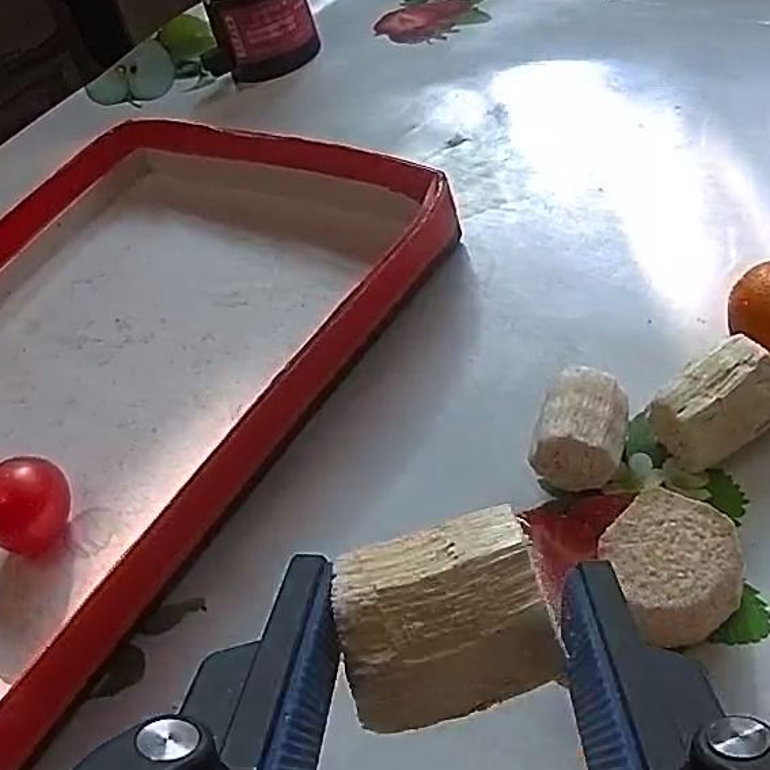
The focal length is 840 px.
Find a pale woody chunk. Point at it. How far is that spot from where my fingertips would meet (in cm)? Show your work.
Where the fingertips would meet: pixel (452, 596), depth: about 12.9 cm
Pale woody chunk: pixel (729, 395), depth: about 21.0 cm
Forward = object depth - fingertip depth = 21.0 - 12.9 = 8.1 cm
Right of the fingertips: about 7.3 cm
Down from the fingertips: about -2.9 cm
Total distance = sqrt(forward^2 + right^2 + down^2) = sqrt(8.1^2 + 7.3^2 + (-2.9)^2) = 11.3 cm
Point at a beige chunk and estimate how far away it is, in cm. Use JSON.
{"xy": [442, 617], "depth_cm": 10.8}
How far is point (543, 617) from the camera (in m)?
0.110
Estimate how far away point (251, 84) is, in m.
0.455
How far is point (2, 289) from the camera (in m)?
0.354
